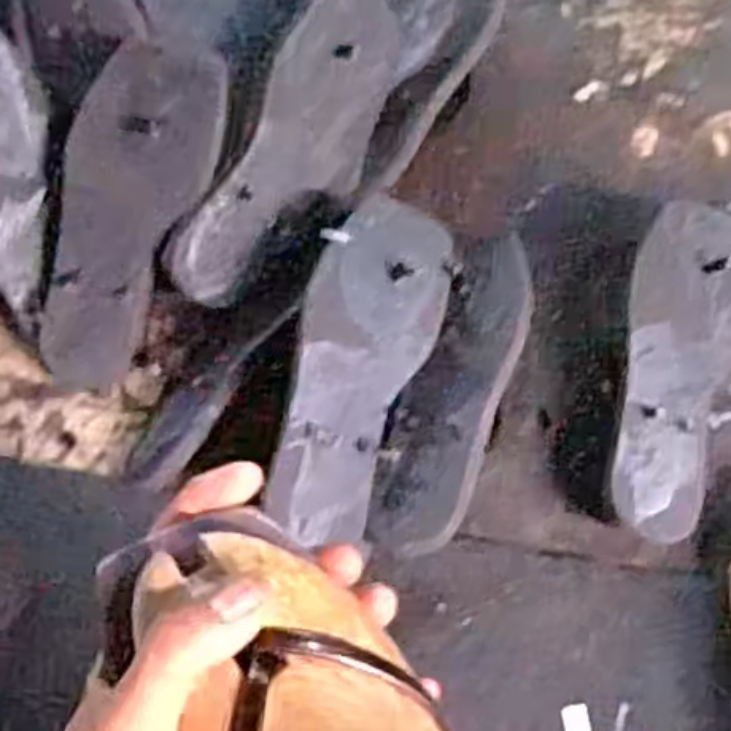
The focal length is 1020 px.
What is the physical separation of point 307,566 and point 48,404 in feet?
1.46

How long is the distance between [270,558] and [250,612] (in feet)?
0.10

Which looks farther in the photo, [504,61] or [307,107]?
[504,61]

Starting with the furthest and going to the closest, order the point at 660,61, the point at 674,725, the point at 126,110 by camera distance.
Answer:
the point at 660,61 → the point at 126,110 → the point at 674,725

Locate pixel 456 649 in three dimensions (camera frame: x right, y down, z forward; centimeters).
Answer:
(5.3, 16.4, 58.3)

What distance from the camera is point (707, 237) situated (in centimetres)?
67.4

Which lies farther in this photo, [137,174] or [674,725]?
[137,174]

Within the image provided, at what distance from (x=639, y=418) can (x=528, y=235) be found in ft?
0.58

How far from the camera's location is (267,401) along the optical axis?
670mm

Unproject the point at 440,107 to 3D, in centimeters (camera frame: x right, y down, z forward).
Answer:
(5.8, -19.5, 78.5)

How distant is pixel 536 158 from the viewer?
775mm

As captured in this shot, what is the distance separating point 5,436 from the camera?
744mm

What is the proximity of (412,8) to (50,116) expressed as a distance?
261 mm

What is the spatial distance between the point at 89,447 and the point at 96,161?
196mm

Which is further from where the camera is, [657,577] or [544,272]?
[544,272]

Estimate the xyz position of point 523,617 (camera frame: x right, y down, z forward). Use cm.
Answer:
(9.3, 14.9, 59.0)

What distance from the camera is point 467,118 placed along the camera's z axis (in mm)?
799

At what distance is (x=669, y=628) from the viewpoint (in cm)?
57.0

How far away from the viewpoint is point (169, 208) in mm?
683

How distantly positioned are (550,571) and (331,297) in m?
0.21

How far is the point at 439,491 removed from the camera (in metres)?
0.61

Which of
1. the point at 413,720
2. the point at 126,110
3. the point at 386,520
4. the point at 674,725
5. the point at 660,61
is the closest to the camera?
the point at 413,720

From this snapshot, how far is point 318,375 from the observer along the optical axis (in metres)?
0.62
